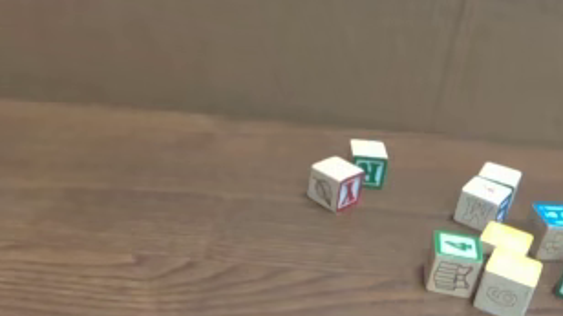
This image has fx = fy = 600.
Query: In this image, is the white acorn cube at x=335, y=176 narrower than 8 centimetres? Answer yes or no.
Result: Yes.
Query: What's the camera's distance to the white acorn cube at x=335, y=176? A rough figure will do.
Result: 0.46 metres.
